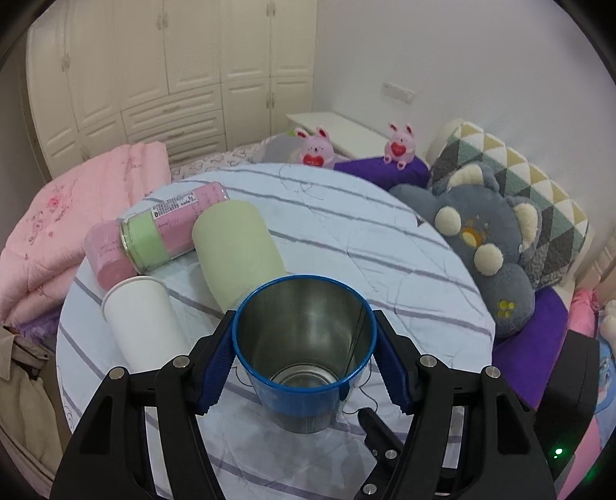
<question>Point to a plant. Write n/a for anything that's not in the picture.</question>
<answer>n/a</answer>
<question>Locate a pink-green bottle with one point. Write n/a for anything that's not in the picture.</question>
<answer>(169, 235)</answer>
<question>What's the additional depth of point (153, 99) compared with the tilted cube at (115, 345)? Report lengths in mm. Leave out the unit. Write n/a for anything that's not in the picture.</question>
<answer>n/a</answer>
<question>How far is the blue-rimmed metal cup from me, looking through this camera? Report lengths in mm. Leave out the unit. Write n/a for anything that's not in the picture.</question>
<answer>135</answer>
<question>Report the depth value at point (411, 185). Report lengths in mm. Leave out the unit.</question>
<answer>731</answer>
